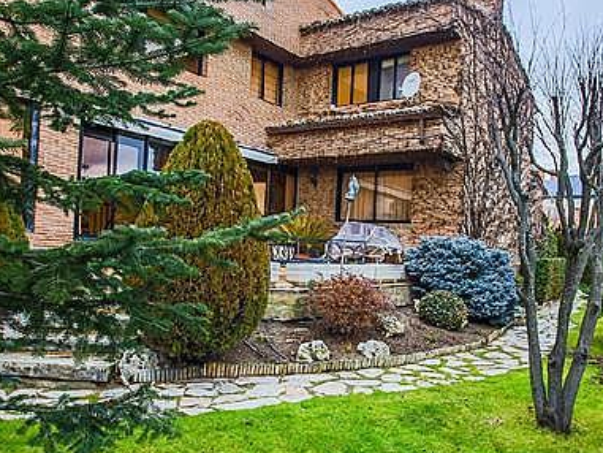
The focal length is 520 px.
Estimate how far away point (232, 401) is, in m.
5.592
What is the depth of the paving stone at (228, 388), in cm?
600.8
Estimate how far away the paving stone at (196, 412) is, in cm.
508.2
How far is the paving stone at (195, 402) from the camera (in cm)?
535.9
